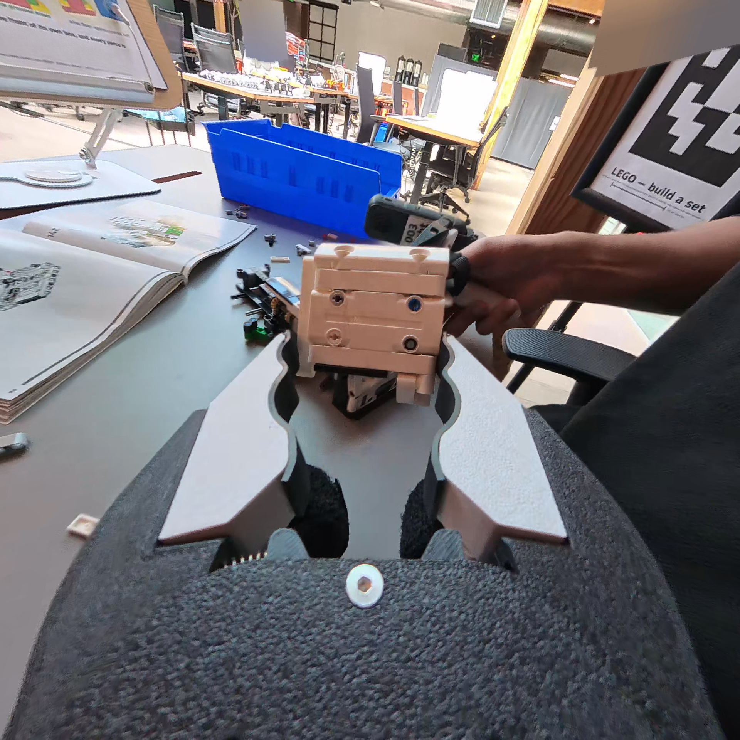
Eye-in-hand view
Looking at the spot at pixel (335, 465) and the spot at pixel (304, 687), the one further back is the spot at pixel (335, 465).
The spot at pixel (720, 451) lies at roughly 8 inches from the camera.
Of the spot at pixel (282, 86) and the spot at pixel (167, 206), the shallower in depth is the spot at pixel (167, 206).
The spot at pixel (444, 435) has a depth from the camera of 3 inches.
